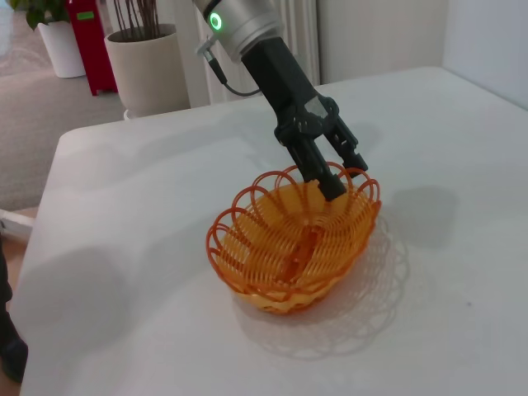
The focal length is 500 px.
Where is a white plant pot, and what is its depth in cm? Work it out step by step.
Pixel: (58, 35)
Edge pixels: (53, 22), (70, 76)
Size in the image = √((70 - 53)² + (76 - 22)²) = 57 px
Real size ≈ 31.4 cm
Depth = focal length · real size / size in the image = 500 · 31.4 / 57 = 275.4 cm
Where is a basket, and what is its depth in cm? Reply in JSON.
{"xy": [281, 249], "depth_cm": 39.9}
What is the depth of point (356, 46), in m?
1.43
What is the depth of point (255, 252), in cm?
39.9
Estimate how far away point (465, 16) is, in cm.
70.4
